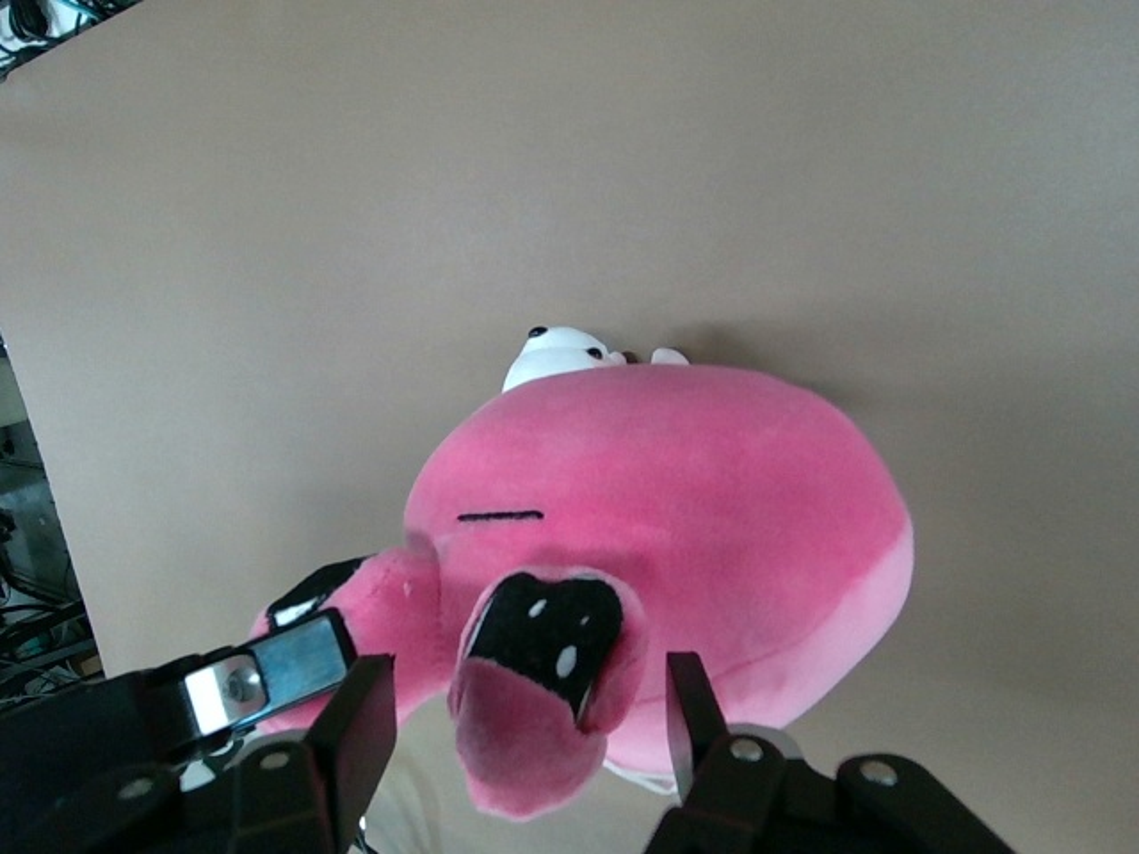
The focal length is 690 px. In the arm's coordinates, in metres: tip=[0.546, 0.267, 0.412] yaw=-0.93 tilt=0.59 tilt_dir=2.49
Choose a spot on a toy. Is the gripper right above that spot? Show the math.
Toy: pixel (677, 483)
Where the gripper would land: (528, 680)
Error right in the image ≈ 0.003 m
Error up in the image ≈ 0.026 m
Image right, in the arm's axes = (cos(yaw), sin(yaw)) = (cos(-0.93), sin(-0.93)) = (0.598, -0.802)
Image up, in the arm's axes = (-sin(yaw), cos(yaw)) = (0.802, 0.598)
Move = error right · image right + error up · image up = 0.003 · (0.598, -0.802) + 0.026 · (0.802, 0.598) = (0.023, 0.013) m
Target = tip + move = (0.546, 0.267) + (0.023, 0.013) = (0.569, 0.280) m
Distance to move = √(0.023² + 0.013²) = 0.026 m
Lined up (within 0.02 m)? 0.026 ≥ 0.02, so no
